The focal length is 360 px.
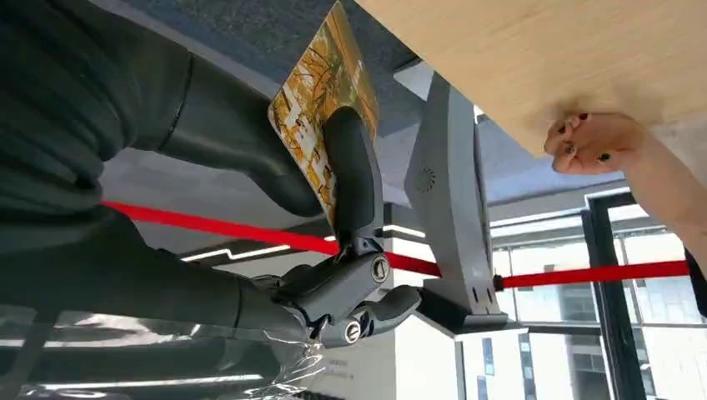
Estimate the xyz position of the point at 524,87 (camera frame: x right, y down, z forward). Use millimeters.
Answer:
(181, -123, 381)

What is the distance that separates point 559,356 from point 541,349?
0.486 ft

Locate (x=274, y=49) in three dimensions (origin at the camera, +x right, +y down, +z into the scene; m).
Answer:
(-0.318, -0.613, 1.436)

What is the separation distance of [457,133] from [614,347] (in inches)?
99.96

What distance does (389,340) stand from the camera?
2.999 m

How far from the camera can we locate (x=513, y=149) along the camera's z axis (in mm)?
2323

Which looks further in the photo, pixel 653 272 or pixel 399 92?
pixel 399 92

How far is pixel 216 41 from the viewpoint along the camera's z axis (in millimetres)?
1385

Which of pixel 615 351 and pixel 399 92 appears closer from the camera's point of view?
pixel 399 92

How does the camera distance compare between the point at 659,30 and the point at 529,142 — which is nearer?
the point at 659,30

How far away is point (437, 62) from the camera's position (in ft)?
1.130

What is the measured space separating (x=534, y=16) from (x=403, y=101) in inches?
59.30

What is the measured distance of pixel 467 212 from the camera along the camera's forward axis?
128.8cm

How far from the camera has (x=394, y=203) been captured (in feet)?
10.992

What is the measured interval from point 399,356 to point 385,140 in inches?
72.15

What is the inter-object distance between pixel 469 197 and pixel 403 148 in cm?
97.4

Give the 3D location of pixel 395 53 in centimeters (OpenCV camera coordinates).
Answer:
(16.5, -59.6, 143.8)

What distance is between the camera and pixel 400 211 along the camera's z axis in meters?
3.401

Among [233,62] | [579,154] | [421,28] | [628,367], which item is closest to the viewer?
[421,28]

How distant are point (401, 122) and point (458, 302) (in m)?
1.105

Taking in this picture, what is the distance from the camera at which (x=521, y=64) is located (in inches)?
13.64

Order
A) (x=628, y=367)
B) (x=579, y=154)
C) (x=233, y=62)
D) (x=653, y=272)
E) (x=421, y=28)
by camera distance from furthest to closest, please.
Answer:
(x=628, y=367) → (x=233, y=62) → (x=653, y=272) → (x=579, y=154) → (x=421, y=28)

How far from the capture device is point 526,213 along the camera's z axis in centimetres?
325.0
